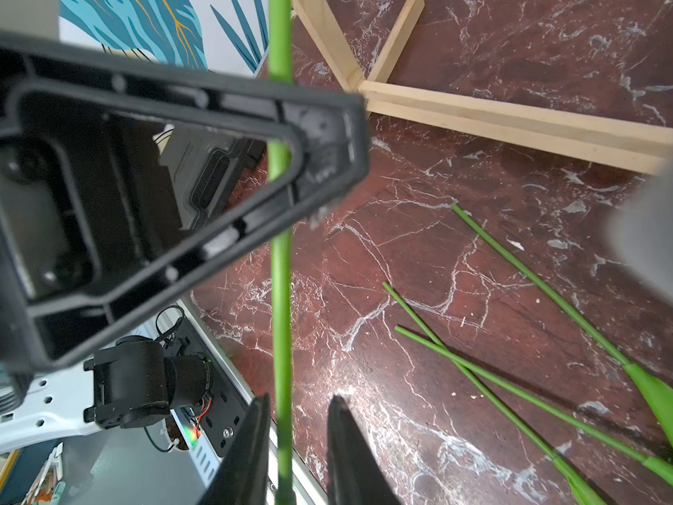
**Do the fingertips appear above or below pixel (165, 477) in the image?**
The fingertips appear above pixel (165, 477) in the image.

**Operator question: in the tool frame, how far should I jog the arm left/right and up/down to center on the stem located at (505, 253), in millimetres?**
It's 188 mm right and 30 mm down in the gripper's frame.

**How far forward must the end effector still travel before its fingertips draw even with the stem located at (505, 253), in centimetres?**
About 16.6 cm along the axis.

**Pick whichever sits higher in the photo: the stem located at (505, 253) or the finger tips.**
In the photo, the stem located at (505, 253) appears higher than the finger tips.

